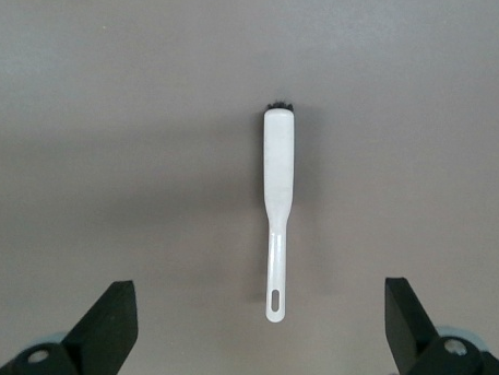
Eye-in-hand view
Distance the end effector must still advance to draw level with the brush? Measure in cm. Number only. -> 38.6
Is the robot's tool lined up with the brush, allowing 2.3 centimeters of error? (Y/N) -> N.
